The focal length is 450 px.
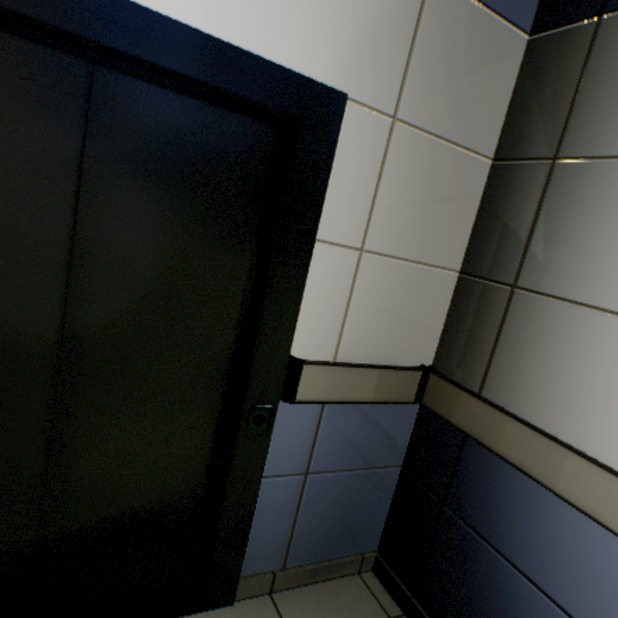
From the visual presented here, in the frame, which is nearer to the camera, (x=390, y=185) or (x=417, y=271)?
(x=390, y=185)

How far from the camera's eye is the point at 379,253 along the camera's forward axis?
5.99 ft

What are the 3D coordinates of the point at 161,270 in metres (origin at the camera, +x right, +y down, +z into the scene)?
(-0.51, -0.13, 1.57)

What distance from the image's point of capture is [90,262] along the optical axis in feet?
4.82

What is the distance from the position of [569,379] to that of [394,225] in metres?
0.86

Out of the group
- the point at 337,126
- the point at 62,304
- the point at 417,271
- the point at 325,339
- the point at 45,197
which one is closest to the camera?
the point at 45,197

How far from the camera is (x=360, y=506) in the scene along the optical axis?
7.10 ft

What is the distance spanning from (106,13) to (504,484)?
2.01m

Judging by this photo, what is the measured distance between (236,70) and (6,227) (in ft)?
2.70

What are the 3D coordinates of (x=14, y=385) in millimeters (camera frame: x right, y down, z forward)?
(-945, 249, 1458)

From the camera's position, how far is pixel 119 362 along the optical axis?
1591mm

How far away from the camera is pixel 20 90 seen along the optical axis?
1283 millimetres

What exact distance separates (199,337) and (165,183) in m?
0.56

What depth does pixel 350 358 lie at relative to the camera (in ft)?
6.23

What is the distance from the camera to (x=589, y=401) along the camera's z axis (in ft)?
4.83

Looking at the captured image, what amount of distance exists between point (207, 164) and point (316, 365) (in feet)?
2.75

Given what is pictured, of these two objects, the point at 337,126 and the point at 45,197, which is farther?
the point at 337,126

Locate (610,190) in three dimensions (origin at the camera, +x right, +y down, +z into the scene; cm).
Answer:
(102, -40, 150)

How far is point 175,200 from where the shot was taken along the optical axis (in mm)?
1538

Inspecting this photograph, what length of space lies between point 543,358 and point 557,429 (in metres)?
0.26

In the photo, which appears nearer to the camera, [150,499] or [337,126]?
[337,126]

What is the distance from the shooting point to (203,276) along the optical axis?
5.40 feet

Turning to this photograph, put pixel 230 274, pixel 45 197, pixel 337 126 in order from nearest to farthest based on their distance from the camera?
1. pixel 45 197
2. pixel 337 126
3. pixel 230 274
